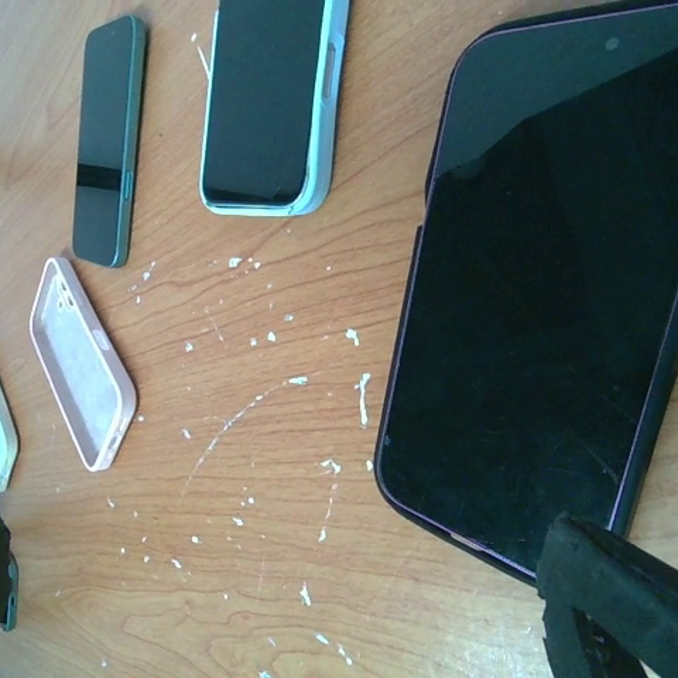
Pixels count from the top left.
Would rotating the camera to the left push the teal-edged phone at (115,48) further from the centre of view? No
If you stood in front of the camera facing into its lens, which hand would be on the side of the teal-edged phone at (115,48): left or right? Right
